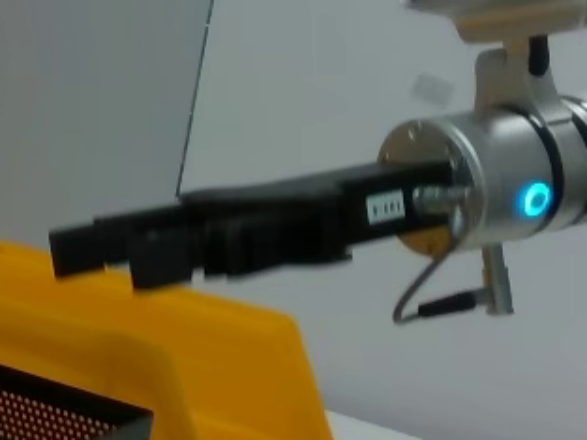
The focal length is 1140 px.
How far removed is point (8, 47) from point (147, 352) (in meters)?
0.340

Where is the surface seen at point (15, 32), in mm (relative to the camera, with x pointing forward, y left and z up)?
(718, 178, 121)

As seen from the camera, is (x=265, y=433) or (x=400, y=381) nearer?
(x=265, y=433)

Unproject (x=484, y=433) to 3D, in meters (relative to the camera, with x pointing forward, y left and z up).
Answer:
(0.893, -0.142, -0.160)

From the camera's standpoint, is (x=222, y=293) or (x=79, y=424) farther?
(x=222, y=293)

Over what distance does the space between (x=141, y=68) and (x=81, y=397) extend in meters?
0.511

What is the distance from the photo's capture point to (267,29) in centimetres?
94.5

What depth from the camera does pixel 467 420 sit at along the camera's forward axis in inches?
35.32

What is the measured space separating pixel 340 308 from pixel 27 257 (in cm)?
36.5

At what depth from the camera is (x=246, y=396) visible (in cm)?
57.0

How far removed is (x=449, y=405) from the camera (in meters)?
0.901

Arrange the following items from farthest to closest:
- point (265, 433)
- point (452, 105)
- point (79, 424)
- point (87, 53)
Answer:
point (452, 105) > point (87, 53) > point (265, 433) > point (79, 424)

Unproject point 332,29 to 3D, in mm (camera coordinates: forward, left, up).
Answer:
(927, -32, 155)

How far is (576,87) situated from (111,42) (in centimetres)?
34.3

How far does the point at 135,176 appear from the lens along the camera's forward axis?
2.944 feet

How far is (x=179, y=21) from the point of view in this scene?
91.3 cm

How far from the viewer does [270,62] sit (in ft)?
3.098

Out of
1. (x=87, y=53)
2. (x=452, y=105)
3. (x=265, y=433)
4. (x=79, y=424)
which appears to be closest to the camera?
(x=79, y=424)

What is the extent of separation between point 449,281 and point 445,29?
0.641ft

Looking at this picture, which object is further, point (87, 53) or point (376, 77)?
point (376, 77)

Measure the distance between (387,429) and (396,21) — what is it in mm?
315

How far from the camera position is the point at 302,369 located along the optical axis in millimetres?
564

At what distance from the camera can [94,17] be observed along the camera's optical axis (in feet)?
2.622
